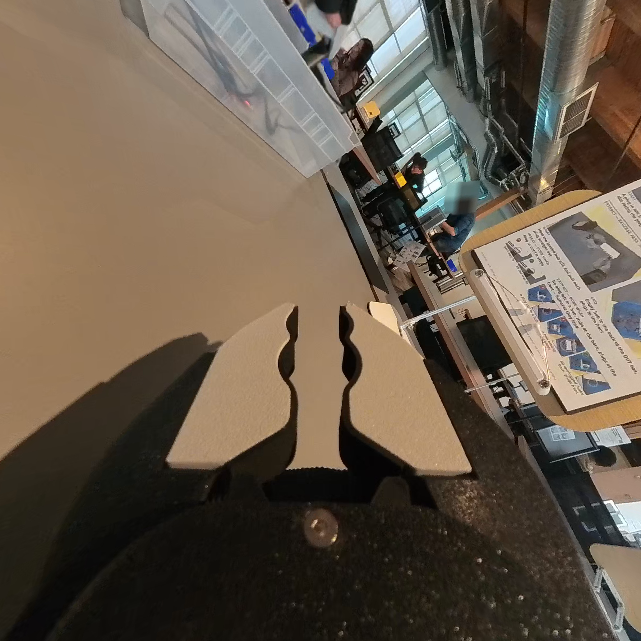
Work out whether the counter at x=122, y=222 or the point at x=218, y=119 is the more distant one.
the point at x=218, y=119
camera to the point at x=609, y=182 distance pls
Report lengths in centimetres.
429.8 centimetres
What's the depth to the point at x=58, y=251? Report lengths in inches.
5.1 inches
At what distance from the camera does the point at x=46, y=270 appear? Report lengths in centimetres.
12.2 centimetres
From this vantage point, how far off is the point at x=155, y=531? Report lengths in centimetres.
4.8 centimetres
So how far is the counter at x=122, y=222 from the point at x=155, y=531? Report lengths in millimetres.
170 millimetres
